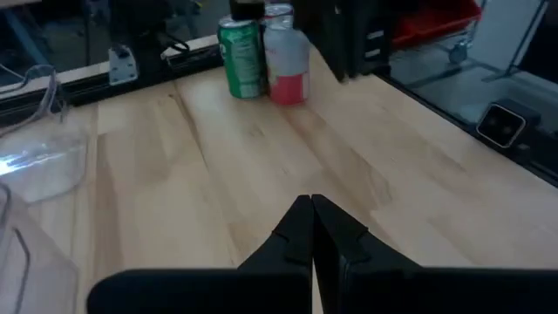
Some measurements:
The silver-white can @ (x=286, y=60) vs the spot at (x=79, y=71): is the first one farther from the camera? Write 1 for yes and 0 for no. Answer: 0
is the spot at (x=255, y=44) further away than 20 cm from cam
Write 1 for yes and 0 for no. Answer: 1
